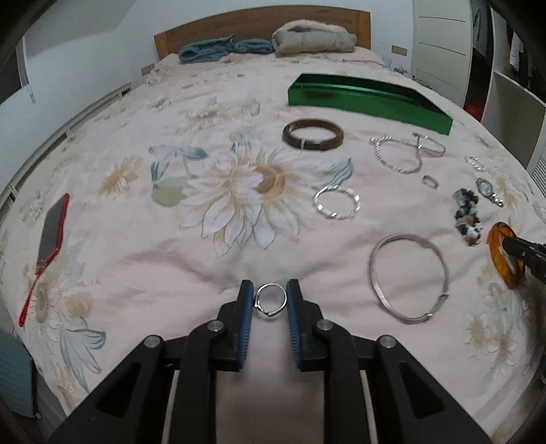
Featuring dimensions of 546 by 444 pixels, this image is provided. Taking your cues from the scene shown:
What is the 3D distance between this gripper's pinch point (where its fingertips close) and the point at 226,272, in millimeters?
29

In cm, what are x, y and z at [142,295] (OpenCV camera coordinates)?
(-9.0, 4.6, 12.2)

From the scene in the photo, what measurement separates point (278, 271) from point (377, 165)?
0.501 ft

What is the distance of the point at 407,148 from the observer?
21.0 cm

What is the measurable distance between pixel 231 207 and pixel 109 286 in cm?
12.1

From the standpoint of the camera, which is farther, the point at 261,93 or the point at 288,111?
the point at 261,93

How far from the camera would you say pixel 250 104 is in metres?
0.324

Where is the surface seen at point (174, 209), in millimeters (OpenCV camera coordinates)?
(-83, -18, 168)

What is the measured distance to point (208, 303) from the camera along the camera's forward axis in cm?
12.1

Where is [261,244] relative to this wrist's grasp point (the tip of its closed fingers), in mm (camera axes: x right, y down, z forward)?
(-6, -25, 12)

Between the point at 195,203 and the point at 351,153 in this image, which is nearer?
the point at 195,203

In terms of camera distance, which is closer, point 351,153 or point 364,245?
point 364,245

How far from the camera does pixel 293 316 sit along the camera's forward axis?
0.093 m

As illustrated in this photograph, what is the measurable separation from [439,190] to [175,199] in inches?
10.39

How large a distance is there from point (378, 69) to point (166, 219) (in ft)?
4.001

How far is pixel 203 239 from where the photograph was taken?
14.7 cm

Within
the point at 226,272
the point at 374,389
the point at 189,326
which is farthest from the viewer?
the point at 226,272

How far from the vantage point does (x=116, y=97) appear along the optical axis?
4.301ft

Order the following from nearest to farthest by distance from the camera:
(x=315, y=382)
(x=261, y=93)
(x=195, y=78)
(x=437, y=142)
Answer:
(x=315, y=382) < (x=437, y=142) < (x=261, y=93) < (x=195, y=78)

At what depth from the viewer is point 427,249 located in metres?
0.129

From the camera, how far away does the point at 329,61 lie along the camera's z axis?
84.1 cm

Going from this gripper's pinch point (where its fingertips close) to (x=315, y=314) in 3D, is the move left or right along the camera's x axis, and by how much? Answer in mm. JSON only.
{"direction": "right", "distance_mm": 21}

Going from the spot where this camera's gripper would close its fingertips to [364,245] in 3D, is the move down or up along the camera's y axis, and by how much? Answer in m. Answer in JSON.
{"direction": "up", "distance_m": 0.024}

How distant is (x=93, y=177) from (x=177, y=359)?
1.143ft

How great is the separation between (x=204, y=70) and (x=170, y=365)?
1438 mm

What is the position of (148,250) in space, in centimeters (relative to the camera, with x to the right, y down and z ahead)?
(-9.6, 1.6, 14.4)

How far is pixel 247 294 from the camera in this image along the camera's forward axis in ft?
0.342
